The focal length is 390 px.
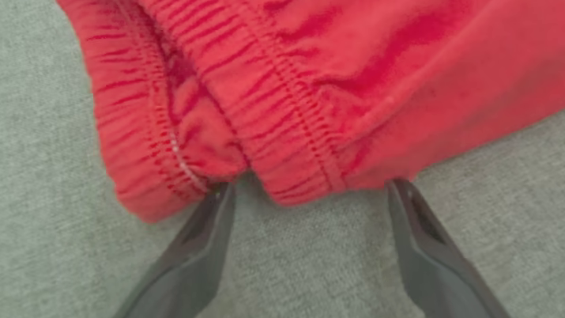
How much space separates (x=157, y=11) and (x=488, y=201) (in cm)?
10.2

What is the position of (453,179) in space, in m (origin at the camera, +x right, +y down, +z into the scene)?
(0.052, 0.006, 0.113)

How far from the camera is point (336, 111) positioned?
0.290ft

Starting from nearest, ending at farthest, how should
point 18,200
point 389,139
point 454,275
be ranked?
point 454,275 < point 389,139 < point 18,200

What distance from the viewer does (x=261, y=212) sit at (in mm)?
110

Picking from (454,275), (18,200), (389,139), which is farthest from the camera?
(18,200)

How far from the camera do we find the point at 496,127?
0.109m

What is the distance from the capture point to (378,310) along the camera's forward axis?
0.099 metres

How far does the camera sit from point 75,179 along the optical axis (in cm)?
11.7

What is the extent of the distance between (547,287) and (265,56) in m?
0.097

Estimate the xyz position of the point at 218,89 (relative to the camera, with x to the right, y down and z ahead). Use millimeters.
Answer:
(-14, -15, 87)

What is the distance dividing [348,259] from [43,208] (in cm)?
8.7

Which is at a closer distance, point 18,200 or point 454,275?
point 454,275

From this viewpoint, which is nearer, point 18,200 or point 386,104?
point 386,104

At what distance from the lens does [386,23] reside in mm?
91

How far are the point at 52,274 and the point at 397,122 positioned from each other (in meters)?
0.097

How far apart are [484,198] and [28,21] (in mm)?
174

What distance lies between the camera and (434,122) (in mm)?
94

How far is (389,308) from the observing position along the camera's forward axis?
99 mm

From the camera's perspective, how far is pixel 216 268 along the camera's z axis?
0.086 m

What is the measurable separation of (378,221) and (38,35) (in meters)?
0.139

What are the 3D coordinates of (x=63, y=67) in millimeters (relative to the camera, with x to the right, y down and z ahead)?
(-76, -32, 137)
